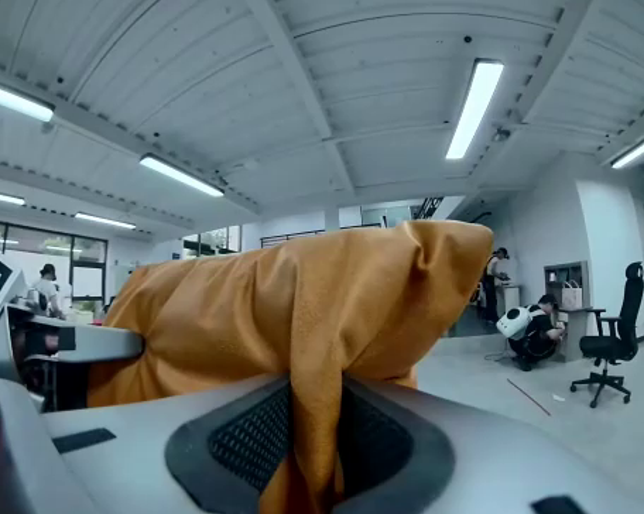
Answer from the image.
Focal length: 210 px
Q1. Could you tell me how far apart the surface at (x=304, y=157) and the surface at (x=201, y=161) really are? (in m) Answer in a sentence.
A1. distance from the surface at (x=304, y=157) to the surface at (x=201, y=161) is roughly 1.36 m

Q2. Ranking the surface at (x=304, y=157) and the surface at (x=229, y=140) by distance from the camera, which comes out farther? Answer in a sentence.
A2. Between the surface at (x=304, y=157) and the surface at (x=229, y=140), the object deeper in the scene is the surface at (x=304, y=157).

Q3. distance camera the surface at (x=261, y=137)
(in m) Answer in a sentence.
A3. From where the picture was taken, the surface at (x=261, y=137) is about 2.19 m away.

Q4. Give the depth of the surface at (x=141, y=144) relative to the camera. (in m) Answer in a sentence.
A4. From the lens, the surface at (x=141, y=144) is about 1.79 m away.

Q5. How long would a straight line from the surface at (x=495, y=163) to the surface at (x=141, y=144) be? (in m) Reply in plain English.
A5. Straight-line distance, the surface at (x=495, y=163) to the surface at (x=141, y=144): 4.30 m.

Q6. Can you tell if the surface at (x=495, y=163) is more than 4 m away from the camera? Answer yes or no.
A6. no

Q7. farther from camera: the surface at (x=201, y=161) than the surface at (x=240, y=133)? Answer yes or no.
A7. yes

Q8. Distance between the surface at (x=240, y=133) and the surface at (x=261, y=137) please
(in m) Answer in a sentence.
A8. The real-world distance between the surface at (x=240, y=133) and the surface at (x=261, y=137) is approximately 0.24 m.

